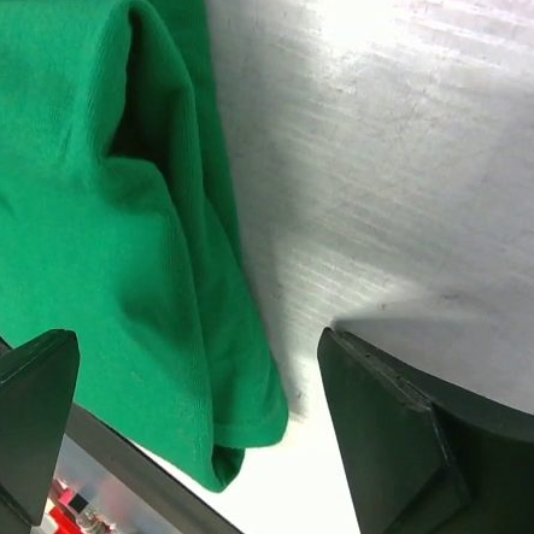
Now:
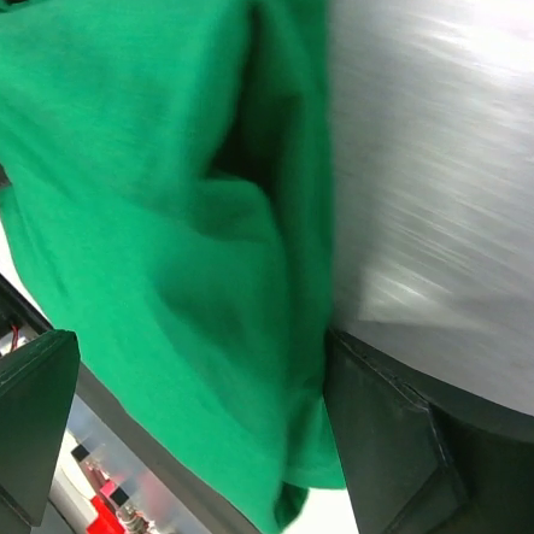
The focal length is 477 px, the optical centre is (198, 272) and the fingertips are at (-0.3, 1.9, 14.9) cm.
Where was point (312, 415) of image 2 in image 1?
[241, 378]
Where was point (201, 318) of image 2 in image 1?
[131, 294]
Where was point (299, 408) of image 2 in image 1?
[227, 371]
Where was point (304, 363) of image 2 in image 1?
[218, 326]
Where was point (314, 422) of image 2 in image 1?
[243, 385]
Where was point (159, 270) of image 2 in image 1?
[87, 254]
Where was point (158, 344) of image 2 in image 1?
[95, 326]
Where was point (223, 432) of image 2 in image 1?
[160, 399]
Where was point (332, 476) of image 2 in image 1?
[258, 433]
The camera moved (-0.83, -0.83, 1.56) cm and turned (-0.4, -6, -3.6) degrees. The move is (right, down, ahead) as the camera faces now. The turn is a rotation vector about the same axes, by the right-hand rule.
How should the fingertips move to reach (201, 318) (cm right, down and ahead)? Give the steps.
Same point in image 1: (131, 294)
Lens distortion: small
Without the rotation = (131, 294) rotated by (0.4, 6, 3.6) degrees = (180, 288)
Shift in y = 288 − 318 = -30 px
Pixels from centre = 288 − 272 = 16 px
Depth = (focal length × move down − pixels from centre × move ahead) ÷ shift = (477 × (-0.83) − 16 × 1.56) ÷ (-30) = (-395.91 − 24.96) ÷ (-30) = -420.87 ÷ (-30) = 14.0 cm
Right of the camera = (x − centre x) × depth ÷ focal length = (201 − 198) × 14.0 ÷ 477 = 0.1 cm
Down from the camera = (y − centre y) × depth ÷ focal length = (318 − 272) × 14.0 ÷ 477 = 1.4 cm
From the fingertips = (right, down, depth) − fingertips = (0.1, 1.4, 14.0) − (-0.3, 1.9, 14.9) = (0.4, -0.5, -0.9) cm
Is that point where the fingertips would close? maybe
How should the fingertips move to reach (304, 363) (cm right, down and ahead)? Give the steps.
Same point in image 1: (218, 326)
Lens distortion: small
Without the rotation = (218, 326) rotated by (0.4, 6, 3.6) degrees = (265, 326)
Shift in x = 265 − 304 = -39 px
Pixels from centre = 265 − 198 = 67 px
Depth = (focal length × move right − pixels from centre × move ahead) ÷ shift = (477 × (-0.83) − 67 × 1.56) ÷ (-39) = (-395.91 − 104.52) ÷ (-39) = -500.43 ÷ (-39) = 12.8 cm
Right of the camera = (x − centre x) × depth ÷ focal length = (304 − 198) × 12.8 ÷ 477 = 2.8 cm
Down from the camera = (y − centre y) × depth ÷ focal length = (363 − 272) × 12.8 ÷ 477 = 2.4 cm
From the fingertips = (right, down, depth) − fingertips = (2.8, 2.4, 12.8) − (-0.3, 1.9, 14.9) = (3.1, 0.5, -2.1) cm
Is that point where the fingertips would close? maybe
